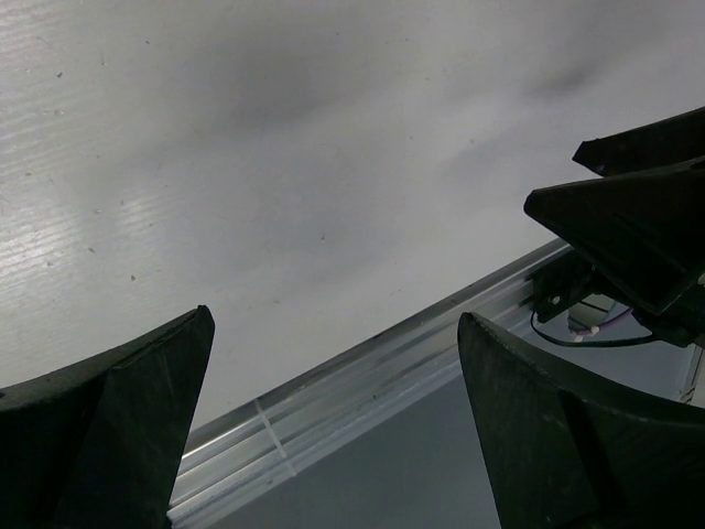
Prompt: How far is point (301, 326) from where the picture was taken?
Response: 13.5 inches.

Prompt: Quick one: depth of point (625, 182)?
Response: Roughly 7.5 inches.

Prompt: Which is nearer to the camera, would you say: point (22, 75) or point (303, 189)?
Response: That would be point (22, 75).

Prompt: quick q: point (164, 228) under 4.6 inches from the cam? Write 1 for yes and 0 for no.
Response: 0

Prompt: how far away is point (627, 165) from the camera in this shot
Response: It's about 10.5 inches away.

